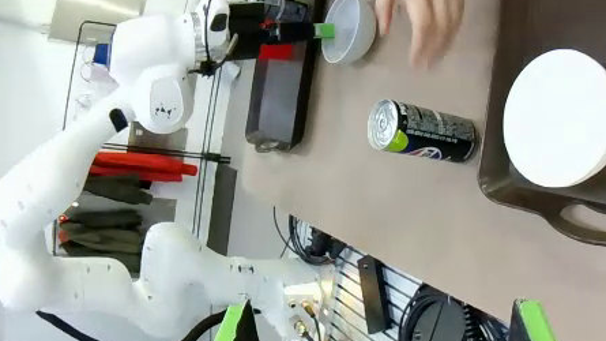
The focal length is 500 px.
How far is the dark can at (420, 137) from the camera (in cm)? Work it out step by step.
Actual size ≈ 4.6 cm
Endpoints: (417, 154), (426, 110)
Size in the image = √((426 − 417)² + (154 − 110)²) = 45 px
Distance = focal length × actual size / size in the image = 500 × 4.6 / 45 = 51.1 cm
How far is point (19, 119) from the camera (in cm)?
371.8
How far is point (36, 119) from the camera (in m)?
3.795
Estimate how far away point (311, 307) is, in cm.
105.3
